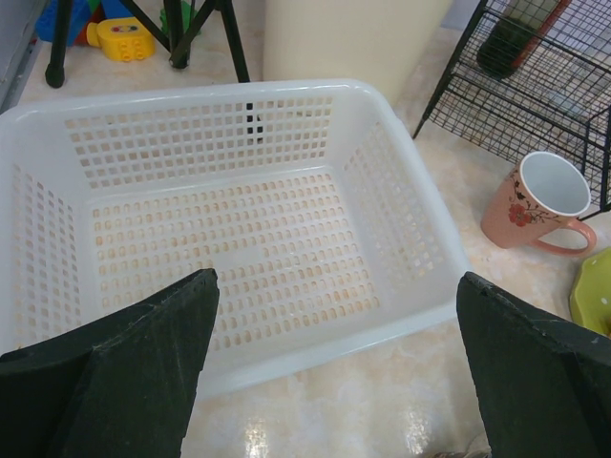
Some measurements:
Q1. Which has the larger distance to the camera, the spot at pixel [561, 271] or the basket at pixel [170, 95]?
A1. The spot at pixel [561, 271].

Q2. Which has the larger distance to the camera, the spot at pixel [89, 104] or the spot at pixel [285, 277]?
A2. The spot at pixel [285, 277].

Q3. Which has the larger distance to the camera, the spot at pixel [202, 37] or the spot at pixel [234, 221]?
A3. The spot at pixel [202, 37].

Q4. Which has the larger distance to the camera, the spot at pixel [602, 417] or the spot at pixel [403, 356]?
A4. The spot at pixel [403, 356].

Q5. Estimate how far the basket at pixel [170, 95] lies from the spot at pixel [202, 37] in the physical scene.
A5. 24.9 cm.

